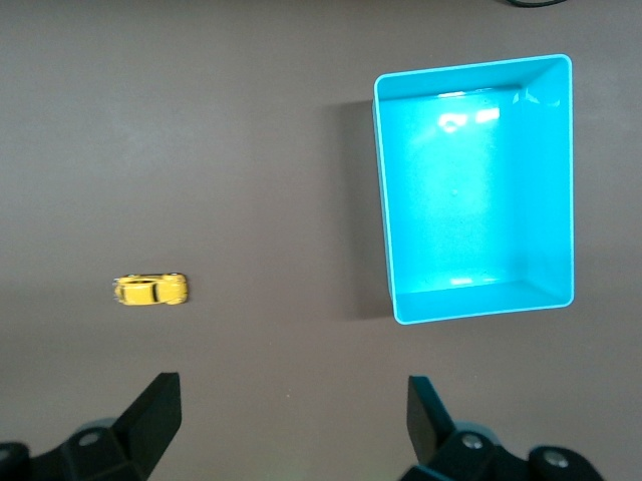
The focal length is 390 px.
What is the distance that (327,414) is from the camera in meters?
0.65

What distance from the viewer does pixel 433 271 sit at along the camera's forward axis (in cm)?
61.1

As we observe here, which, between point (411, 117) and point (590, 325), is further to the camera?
point (590, 325)

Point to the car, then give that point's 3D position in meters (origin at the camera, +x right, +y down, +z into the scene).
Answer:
(149, 290), at (-0.266, 0.074, 0.593)

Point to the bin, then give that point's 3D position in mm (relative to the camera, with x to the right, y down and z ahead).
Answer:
(470, 190), at (225, -78, 590)

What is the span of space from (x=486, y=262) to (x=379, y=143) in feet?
0.89

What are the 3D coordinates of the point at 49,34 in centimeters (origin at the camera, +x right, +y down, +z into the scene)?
(-39.5, -30.0, 55.5)

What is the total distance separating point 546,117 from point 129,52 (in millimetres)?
591

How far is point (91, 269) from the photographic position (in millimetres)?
611

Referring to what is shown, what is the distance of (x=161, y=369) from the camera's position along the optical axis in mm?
637

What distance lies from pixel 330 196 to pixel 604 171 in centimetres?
41.7

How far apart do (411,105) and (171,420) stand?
0.54m

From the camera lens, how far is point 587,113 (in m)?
0.57

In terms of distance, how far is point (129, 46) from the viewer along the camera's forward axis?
55.7 cm

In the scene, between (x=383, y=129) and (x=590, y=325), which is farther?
(x=590, y=325)

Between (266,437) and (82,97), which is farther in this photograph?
(266,437)

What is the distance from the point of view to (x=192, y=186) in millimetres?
589

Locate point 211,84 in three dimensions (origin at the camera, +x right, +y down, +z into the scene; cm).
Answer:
(-16.4, -23.1, 56.5)

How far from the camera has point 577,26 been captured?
1.806ft
